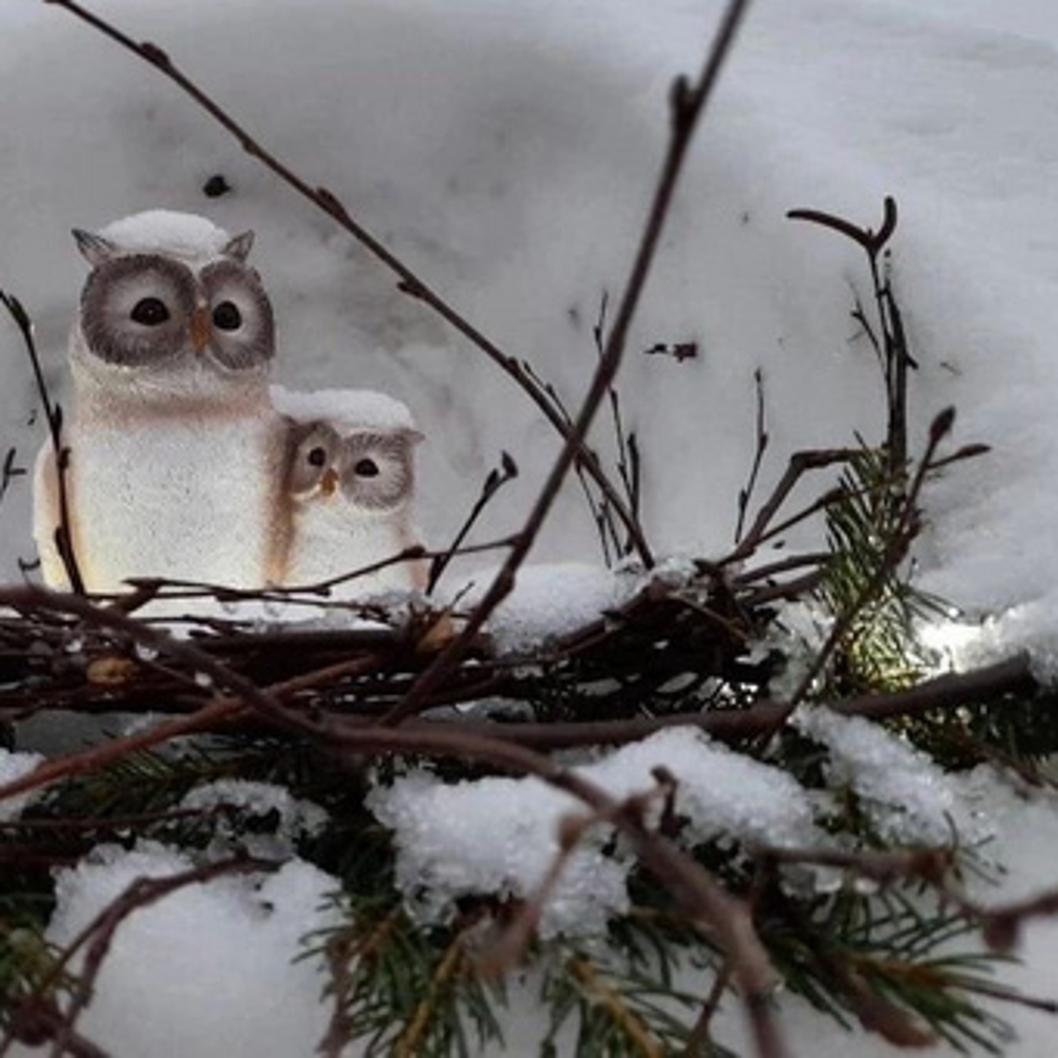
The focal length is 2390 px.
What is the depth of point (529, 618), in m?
1.078
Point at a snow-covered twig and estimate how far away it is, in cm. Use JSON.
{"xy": [246, 138], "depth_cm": 109.9}
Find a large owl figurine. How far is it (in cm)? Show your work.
Location: (169, 414)
Opposite edges: (162, 578), (175, 212)
Span in the image = √((175 − 162)² + (578 − 212)²) = 366 px
True span ≈ 21.6 cm
Depth = focal length × true span ÷ span in the image = 2390 × 21.6 ÷ 366 = 141.0 cm
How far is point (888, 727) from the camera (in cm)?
102.5
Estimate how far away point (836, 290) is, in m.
1.386
